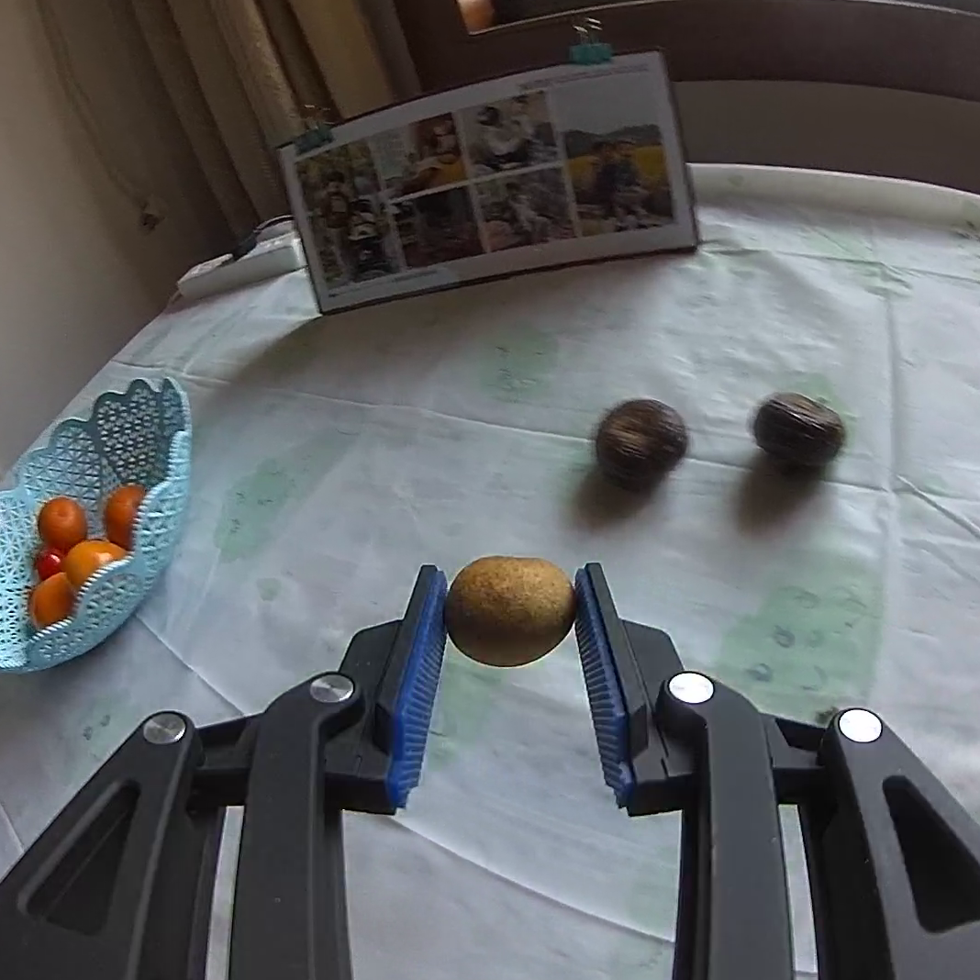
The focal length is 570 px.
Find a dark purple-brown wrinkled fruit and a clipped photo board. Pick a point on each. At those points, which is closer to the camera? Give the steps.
Dark purple-brown wrinkled fruit: at (640, 439), depth ≈ 21.5 cm
Clipped photo board: at (559, 165), depth ≈ 34.7 cm
Comparison: 21.5 < 34.7
Answer: dark purple-brown wrinkled fruit
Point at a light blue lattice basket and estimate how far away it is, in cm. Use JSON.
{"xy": [136, 434], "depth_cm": 32.0}
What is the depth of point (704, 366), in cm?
26.8
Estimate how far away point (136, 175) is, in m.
0.72
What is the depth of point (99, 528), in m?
0.30
